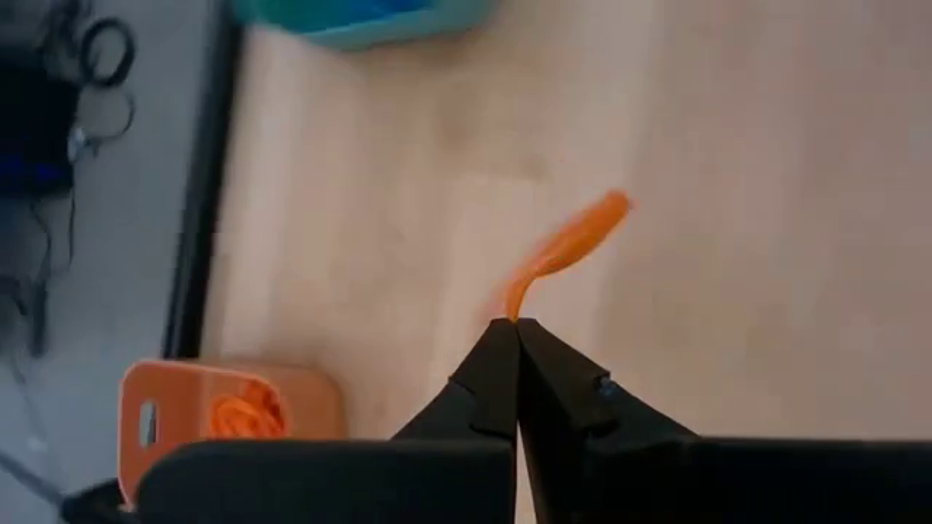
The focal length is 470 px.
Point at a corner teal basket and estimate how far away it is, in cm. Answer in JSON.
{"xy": [344, 24], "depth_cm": 30.0}
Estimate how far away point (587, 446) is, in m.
0.06
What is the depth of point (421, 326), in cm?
29.7
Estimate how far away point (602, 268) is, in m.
0.26
